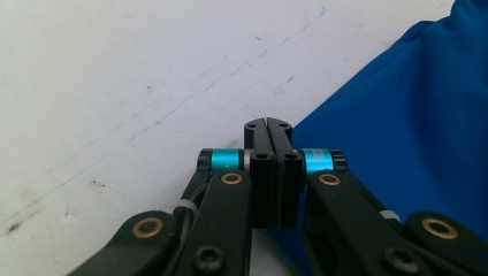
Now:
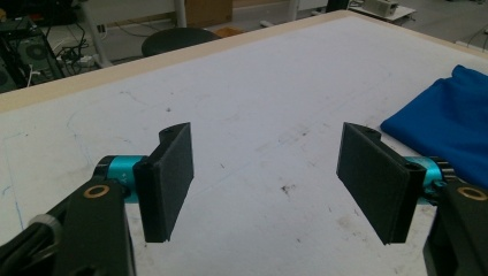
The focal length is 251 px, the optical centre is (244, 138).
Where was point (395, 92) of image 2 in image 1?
[318, 59]
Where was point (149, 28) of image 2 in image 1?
out of view
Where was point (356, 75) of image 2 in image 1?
[249, 17]
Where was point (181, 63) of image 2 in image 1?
out of view
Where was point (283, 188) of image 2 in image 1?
out of view
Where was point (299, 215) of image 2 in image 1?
out of view
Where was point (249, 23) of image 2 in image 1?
out of view
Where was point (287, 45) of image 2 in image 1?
out of view
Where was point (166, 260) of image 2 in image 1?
out of view
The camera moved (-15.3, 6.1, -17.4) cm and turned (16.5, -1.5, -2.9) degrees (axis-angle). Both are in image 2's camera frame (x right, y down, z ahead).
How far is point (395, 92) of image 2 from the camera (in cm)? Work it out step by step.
Same point in image 1: (318, 59)
Lens distortion: small
Without the rotation = (318, 59) rotated by (-16.5, 1.5, 2.9) degrees = (324, 137)
Parallax in x = 324 − 395 = -71 px
Pixels from centre = 324 − 244 = 80 px
Depth = (focal length × move right − pixels from centre × move ahead) / parallax = (251 × (-15.3) − 80 × (-17.4)) / (-71) = (-3840.3 − (-1392)) / (-71) = -2448.3 / (-71) = 34.5 cm
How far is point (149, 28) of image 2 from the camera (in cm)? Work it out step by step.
Same point in image 1: out of view, so can't triangulate
Depth by eye ≈ 210.5 cm
